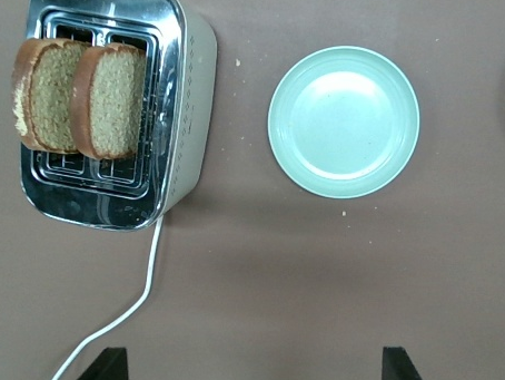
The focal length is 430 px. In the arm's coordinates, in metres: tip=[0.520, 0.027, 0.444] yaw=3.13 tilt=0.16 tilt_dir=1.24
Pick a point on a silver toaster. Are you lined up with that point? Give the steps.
Silver toaster: at (186, 88)
Going straight down, the gripper lands at: (291, 163)
Error right in the picture ≈ -0.100 m
Error up in the picture ≈ 0.102 m
Picture right, in the arm's axes = (cos(yaw), sin(yaw)) = (cos(3.13), sin(3.13)) = (-1.000, 0.012)
Picture up, in the arm's axes = (-sin(yaw), cos(yaw)) = (-0.012, -1.000)
Move = error right × picture right + error up × picture up = -0.100 × (-1.000, 0.012) + 0.102 × (-0.012, -1.000) = (0.099, -0.103) m
New position = tip + move = (0.520, 0.027) + (0.099, -0.103) = (0.619, -0.076) m
Length of the move = √(0.099² + (-0.103)²) = 0.143 m
Lined up (within 0.02 m)? 0.143 ≥ 0.02, so no
